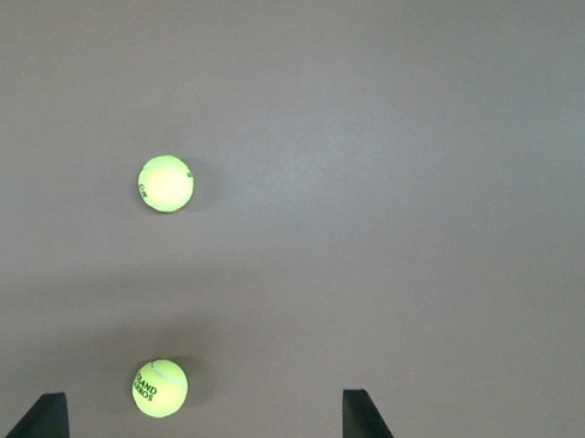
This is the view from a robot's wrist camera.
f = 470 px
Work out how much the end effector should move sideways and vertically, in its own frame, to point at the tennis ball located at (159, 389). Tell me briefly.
Shift 77 millimeters to the left and 173 millimeters down.
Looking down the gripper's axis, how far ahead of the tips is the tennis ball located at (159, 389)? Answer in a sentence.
The remaining forward travel before the fingers are even with the tennis ball located at (159, 389) is 369 millimeters.
